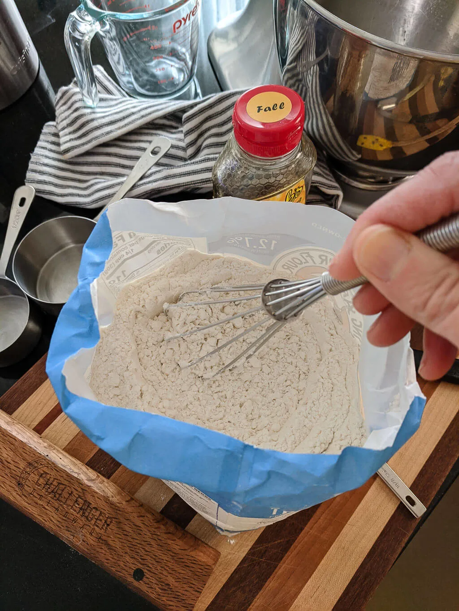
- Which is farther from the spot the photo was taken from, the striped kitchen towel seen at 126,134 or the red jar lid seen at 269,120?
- The striped kitchen towel
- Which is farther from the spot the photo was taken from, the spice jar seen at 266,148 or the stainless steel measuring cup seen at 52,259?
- The stainless steel measuring cup
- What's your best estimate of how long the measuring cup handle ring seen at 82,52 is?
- About 7.5 cm
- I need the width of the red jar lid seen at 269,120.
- About 4.9 cm
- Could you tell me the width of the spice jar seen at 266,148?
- About 7.7 cm
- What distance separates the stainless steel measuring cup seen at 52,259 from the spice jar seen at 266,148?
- About 20.9 cm
